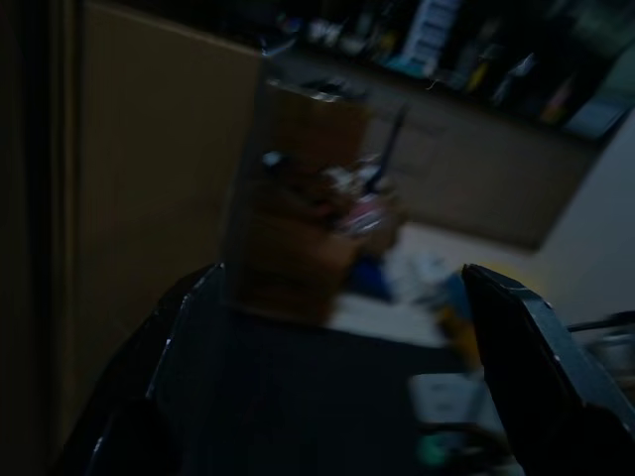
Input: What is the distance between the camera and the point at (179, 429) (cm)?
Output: 7.2 centimeters
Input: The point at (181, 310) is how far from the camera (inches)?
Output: 3.3 inches
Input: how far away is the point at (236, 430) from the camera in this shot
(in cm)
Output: 82.5 centimeters
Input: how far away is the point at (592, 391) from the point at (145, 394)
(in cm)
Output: 7.3 centimeters
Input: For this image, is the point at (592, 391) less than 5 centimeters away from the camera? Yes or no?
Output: no
